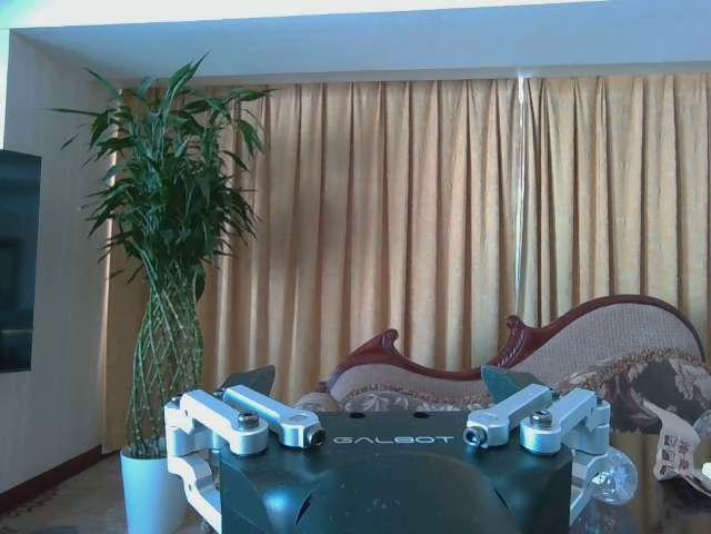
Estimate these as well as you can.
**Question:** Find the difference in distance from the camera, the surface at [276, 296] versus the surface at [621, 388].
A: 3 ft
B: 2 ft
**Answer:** A: 3 ft

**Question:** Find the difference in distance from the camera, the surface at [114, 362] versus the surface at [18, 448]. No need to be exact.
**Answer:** 2 ft

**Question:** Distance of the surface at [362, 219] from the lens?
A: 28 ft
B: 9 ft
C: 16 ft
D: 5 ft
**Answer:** B: 9 ft

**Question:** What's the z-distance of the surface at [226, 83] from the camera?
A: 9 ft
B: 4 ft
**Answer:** A: 9 ft

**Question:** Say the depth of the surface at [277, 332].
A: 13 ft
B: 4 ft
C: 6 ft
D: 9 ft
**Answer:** D: 9 ft

